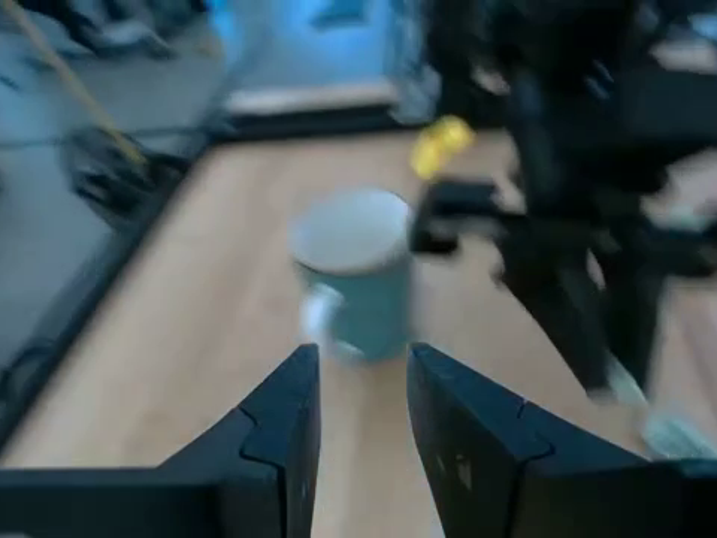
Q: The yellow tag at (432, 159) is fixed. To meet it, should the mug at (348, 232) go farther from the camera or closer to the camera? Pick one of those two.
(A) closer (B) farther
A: B
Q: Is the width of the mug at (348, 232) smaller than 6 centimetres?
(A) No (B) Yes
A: A
